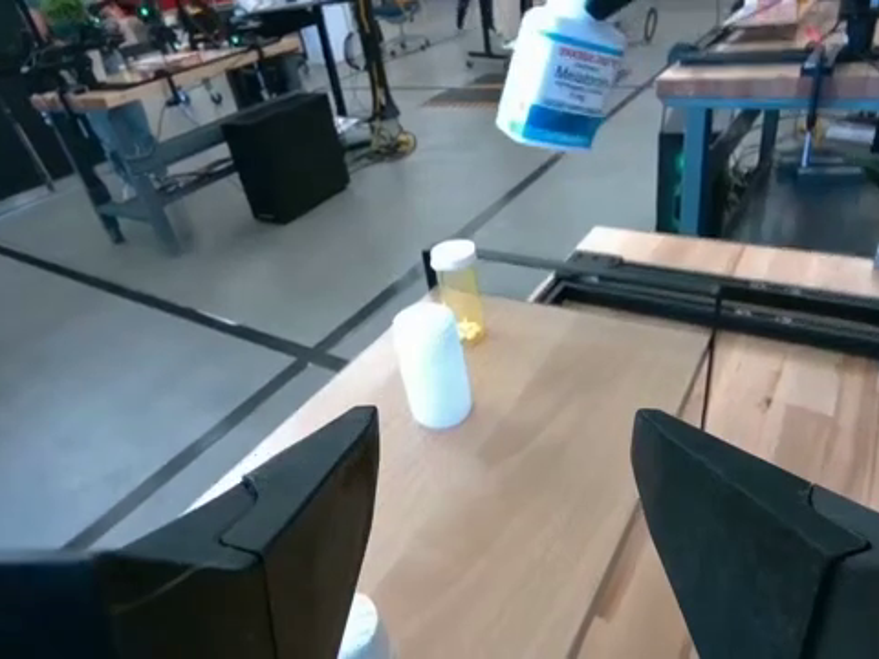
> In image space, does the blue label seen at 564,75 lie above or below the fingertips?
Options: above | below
above
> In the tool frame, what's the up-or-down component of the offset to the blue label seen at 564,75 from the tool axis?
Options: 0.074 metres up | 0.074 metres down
0.074 metres up
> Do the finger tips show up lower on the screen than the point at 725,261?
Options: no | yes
yes
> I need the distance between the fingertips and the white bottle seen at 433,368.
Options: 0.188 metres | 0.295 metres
0.188 metres
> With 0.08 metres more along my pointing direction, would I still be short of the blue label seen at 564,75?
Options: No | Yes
Yes
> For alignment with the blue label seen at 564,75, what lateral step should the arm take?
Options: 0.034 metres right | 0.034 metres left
0.034 metres right
